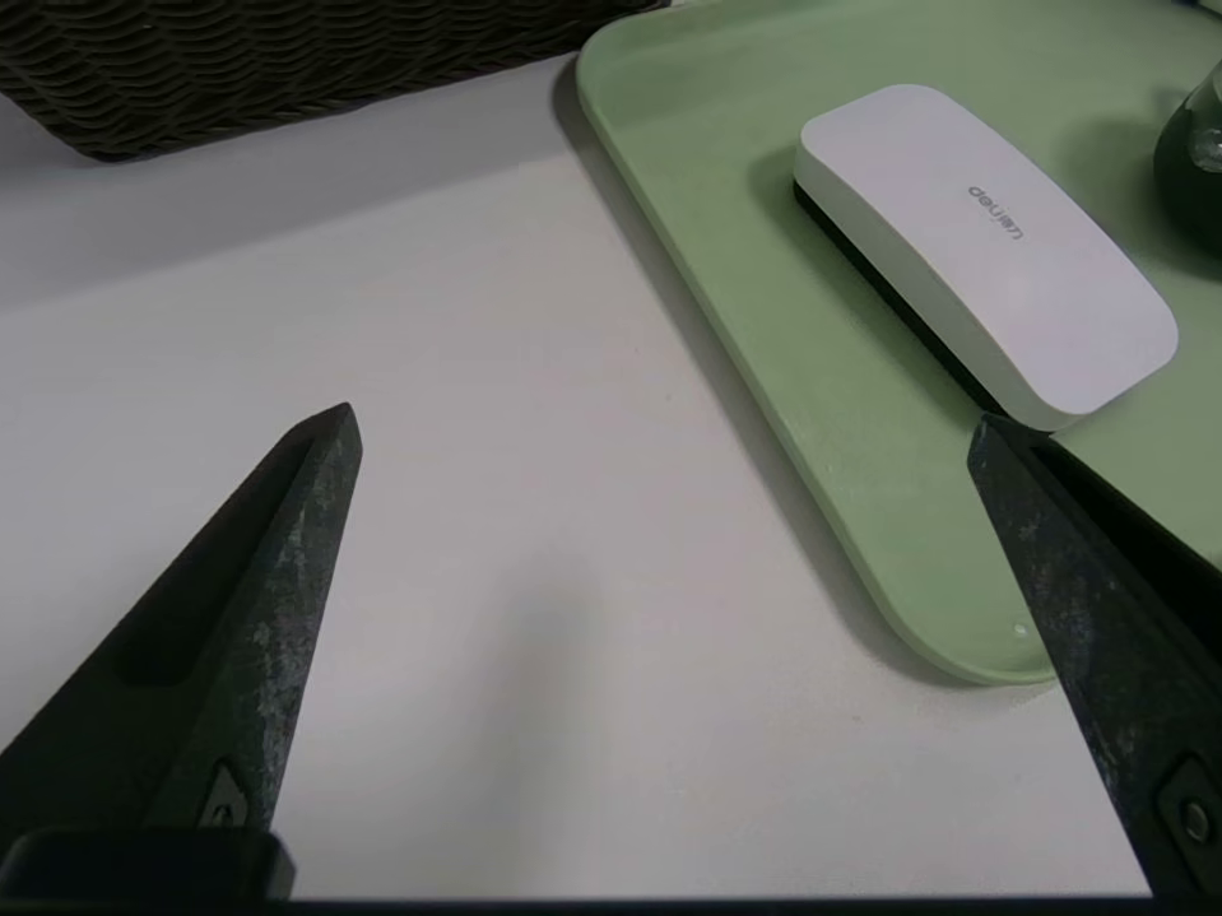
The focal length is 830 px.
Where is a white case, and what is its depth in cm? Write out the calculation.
Pixel: (983, 247)
Opposite edges: (850, 102), (1114, 400)
Apparent size = √((1114 − 850)² + (400 − 102)²) = 398 px
Physical size ≈ 12.8 cm
Distance = focal length × physical size / apparent size = 830 × 12.8 / 398 = 26.7 cm
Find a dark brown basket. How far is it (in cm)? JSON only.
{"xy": [205, 63], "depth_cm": 24.9}
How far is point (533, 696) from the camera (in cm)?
21.2
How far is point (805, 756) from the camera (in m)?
0.209
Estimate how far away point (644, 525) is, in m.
0.235
